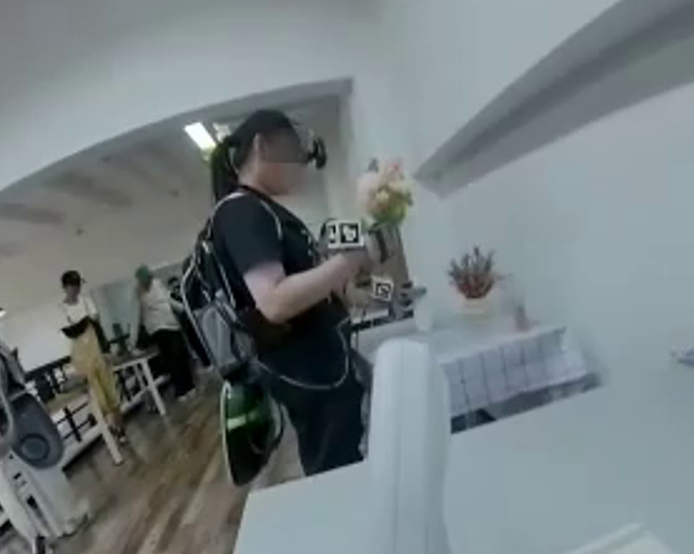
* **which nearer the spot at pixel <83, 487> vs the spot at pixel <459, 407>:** The spot at pixel <459, 407>
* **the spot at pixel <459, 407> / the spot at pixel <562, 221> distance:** 682 millimetres
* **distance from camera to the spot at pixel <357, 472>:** 546 millimetres
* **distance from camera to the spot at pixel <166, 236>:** 4700 millimetres
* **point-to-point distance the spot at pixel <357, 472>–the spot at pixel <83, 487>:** 3357 millimetres
